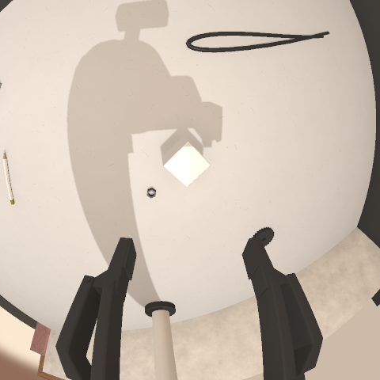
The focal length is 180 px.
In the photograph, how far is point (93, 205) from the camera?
0.250 metres

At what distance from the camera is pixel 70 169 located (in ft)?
0.712

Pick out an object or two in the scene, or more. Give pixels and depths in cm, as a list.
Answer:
- nut (151,190): 25.1 cm
- gear (265,235): 34.4 cm
- cube (185,161): 20.4 cm
- pencil (8,179): 18.6 cm

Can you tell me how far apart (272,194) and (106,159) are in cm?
28.9

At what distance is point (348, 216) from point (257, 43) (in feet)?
2.005

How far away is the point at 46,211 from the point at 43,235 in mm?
69

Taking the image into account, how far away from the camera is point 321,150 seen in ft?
0.942

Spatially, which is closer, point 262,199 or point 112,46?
point 112,46

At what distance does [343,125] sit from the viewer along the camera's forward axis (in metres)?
0.271

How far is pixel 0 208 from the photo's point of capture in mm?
207

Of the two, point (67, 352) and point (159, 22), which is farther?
point (159, 22)

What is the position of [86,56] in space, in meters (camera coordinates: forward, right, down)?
(0.152, -0.131, -0.175)

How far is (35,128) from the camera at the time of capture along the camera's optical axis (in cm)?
17.4

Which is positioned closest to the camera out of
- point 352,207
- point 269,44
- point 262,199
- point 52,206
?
point 269,44

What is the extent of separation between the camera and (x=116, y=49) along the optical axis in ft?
0.519

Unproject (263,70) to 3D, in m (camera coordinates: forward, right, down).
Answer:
(0.204, 0.112, -0.176)

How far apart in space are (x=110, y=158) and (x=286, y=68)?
0.310 m

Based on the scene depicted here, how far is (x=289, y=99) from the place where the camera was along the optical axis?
23.0cm
